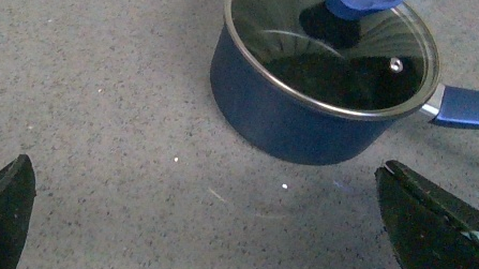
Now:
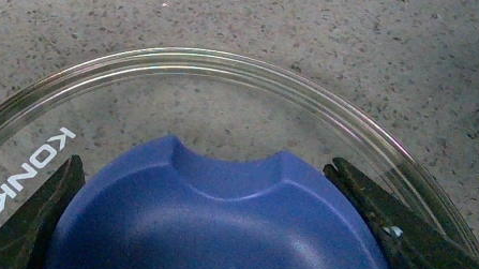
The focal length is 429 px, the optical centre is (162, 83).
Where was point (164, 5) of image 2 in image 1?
[49, 20]
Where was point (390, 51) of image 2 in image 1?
[156, 41]
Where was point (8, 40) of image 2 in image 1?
out of view
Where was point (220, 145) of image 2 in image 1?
[74, 79]
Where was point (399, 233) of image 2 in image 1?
on the gripper
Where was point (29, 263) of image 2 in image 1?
on the gripper
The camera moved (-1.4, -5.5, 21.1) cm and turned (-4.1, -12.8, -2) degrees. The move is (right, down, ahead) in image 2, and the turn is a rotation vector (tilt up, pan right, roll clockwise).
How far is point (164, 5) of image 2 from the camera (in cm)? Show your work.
In image 1: (49, 20)
Lens distortion: small
Without the rotation = (49, 20) rotated by (4.1, 12.8, 2) degrees = (149, -12)
Parallax in y = -12 - 5 = -17 px
Pixels from centre = -12 - 83 = -95 px
Depth = (focal length * move down - pixels from centre * move ahead) / parallax = (429 * (-5.5) - (-95) * 21.1) / (-17) = (-2359.5 - (-2004.5)) / (-17) = -355 / (-17) = 20.9 cm
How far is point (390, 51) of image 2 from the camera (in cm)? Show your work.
In image 1: (156, 41)
Lens distortion: small
Without the rotation = (156, 41) rotated by (4.1, 12.8, 2) degrees = (256, 10)
Parallax in x = 256 - 390 = -134 px
Pixels from centre = 256 - 162 = 94 px
Depth = (focal length * move right - pixels from centre * move ahead) / parallax = (429 * (-1.4) - 94 * 21.1) / (-134) = (-600.6 - 1983.4) / (-134) = -2584 / (-134) = 19.3 cm
